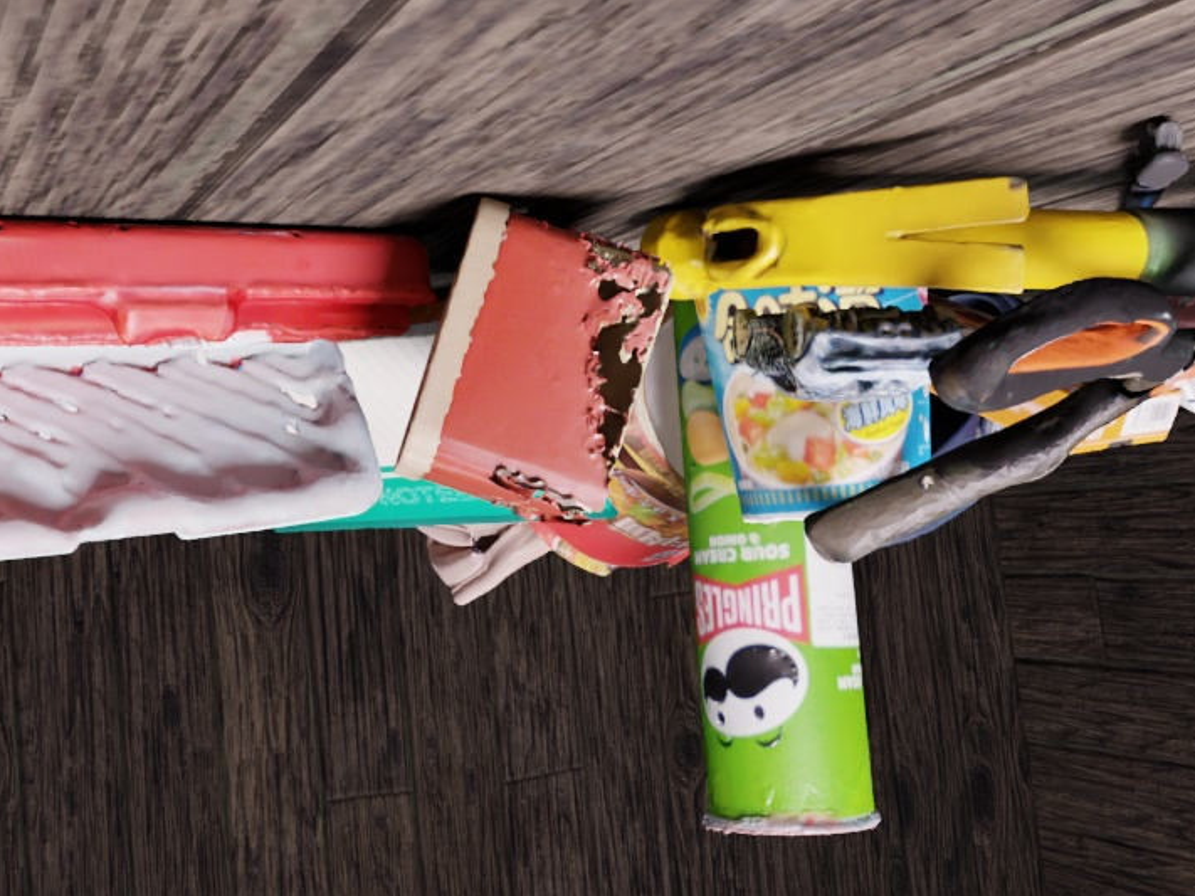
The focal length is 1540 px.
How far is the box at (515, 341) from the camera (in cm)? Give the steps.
Opposite edges: (582, 233), (494, 503)
Real size ≈ 9.7 cm
Size in pixels = sqrt((582 - 494)^2 + (503 - 233)^2) = 284 px
Distance = focal length * real size / size in pixels = 1540 * 9.7 / 284 = 52.6 cm
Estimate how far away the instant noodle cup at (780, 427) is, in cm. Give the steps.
Opposite edges: (798, 286), (798, 520)
Real size ≈ 9.0 cm
Size in pixels = 520 - 286 = 234 px
Distance = focal length * real size / size in pixels = 1540 * 9.0 / 234 = 59.2 cm
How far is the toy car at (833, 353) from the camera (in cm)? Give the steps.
Opposite edges: (727, 326), (971, 328)
Real size ≈ 7.6 cm
Size in pixels = sqrt((971 - 727)^2 + (328 - 326)^2) = 244 px
Distance = focal length * real size / size in pixels = 1540 * 7.6 / 244 = 48.0 cm
